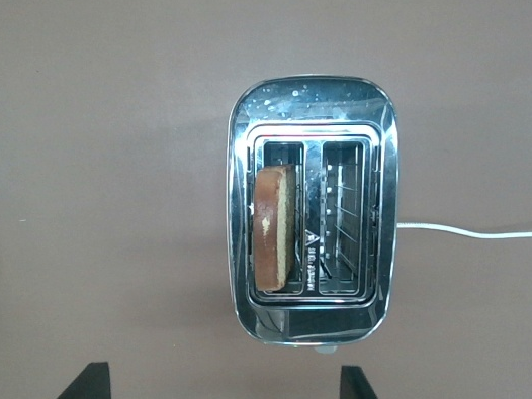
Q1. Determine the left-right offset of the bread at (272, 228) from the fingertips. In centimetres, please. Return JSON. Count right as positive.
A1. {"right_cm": 2.5}

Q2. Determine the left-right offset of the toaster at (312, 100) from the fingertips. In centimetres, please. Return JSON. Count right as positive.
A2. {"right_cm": 6.1}

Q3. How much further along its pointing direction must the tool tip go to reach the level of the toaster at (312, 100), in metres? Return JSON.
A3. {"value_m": 0.191}

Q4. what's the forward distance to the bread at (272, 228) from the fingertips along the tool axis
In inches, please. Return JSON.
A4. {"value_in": 5.8}

